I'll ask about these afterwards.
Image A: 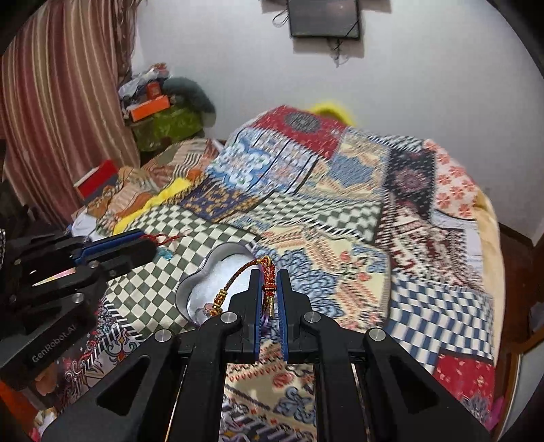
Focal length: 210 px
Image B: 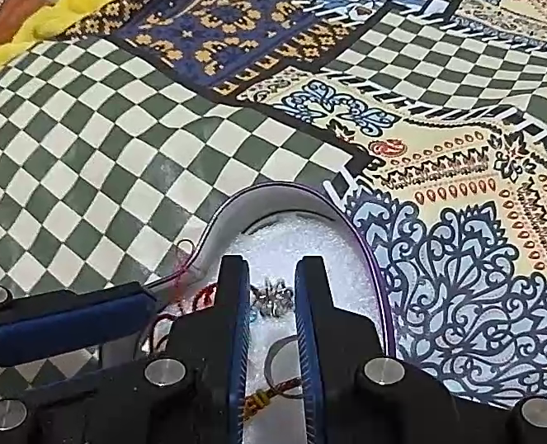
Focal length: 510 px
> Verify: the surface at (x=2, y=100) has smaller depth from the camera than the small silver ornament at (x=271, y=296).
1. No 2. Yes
1. No
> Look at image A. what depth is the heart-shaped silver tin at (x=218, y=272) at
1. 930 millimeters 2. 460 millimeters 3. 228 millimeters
3. 228 millimeters
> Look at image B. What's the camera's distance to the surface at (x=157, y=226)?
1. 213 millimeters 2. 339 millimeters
1. 213 millimeters
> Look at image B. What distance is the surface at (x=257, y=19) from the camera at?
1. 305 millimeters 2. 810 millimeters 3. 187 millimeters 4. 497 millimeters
1. 305 millimeters
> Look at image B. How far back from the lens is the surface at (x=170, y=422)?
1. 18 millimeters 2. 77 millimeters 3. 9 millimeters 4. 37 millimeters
2. 77 millimeters
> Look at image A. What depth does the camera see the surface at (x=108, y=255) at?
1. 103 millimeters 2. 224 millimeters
1. 103 millimeters
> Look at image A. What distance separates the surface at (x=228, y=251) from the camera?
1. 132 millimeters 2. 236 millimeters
2. 236 millimeters
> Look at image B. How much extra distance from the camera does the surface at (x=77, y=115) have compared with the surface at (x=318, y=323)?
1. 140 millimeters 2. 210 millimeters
1. 140 millimeters
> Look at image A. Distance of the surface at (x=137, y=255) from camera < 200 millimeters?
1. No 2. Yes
2. Yes
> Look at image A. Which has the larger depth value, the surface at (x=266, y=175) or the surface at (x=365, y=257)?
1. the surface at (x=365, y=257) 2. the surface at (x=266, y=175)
2. the surface at (x=266, y=175)
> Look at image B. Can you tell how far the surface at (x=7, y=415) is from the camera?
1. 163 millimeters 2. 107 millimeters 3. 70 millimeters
3. 70 millimeters
